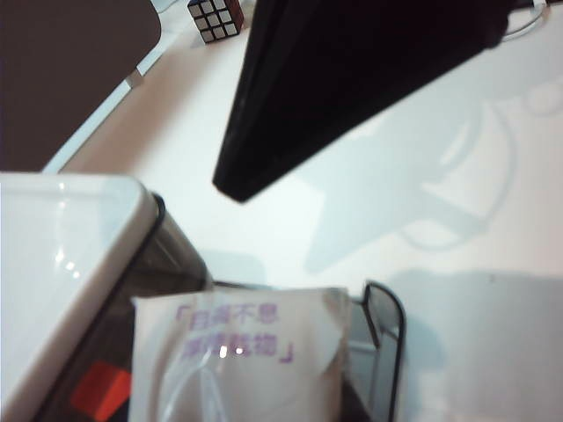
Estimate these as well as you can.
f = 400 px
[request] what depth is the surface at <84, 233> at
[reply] 14 cm
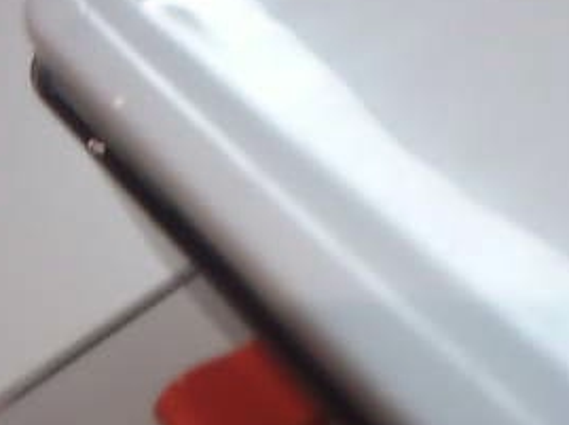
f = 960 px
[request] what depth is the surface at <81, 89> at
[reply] 13 cm
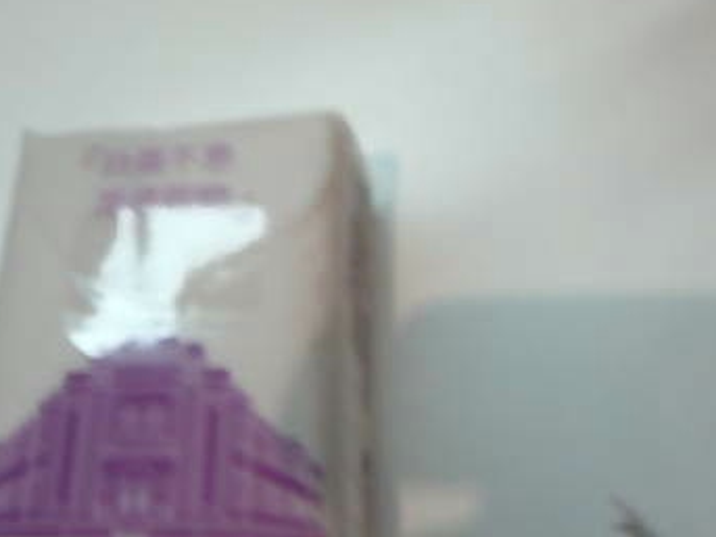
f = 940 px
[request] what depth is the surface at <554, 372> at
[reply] 15 cm
